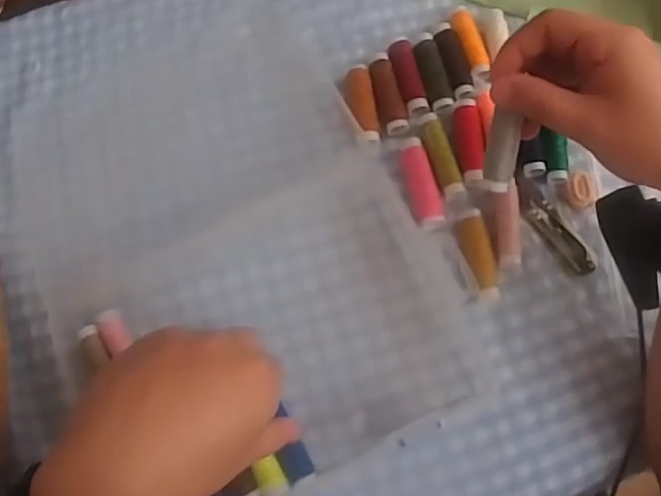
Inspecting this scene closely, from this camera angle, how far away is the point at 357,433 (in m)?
0.38

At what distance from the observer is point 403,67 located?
43.2cm

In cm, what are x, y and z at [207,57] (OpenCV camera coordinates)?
(-9.6, -14.0, 44.9)

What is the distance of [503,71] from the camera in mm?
311

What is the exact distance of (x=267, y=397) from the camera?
297 mm

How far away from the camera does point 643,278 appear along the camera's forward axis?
32.0 cm

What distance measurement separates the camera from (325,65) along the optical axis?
0.44 meters

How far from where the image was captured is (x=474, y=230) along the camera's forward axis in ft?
1.31

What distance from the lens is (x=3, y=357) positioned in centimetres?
32.6

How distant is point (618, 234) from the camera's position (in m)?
0.32

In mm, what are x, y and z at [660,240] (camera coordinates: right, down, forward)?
(178, -1, 305)
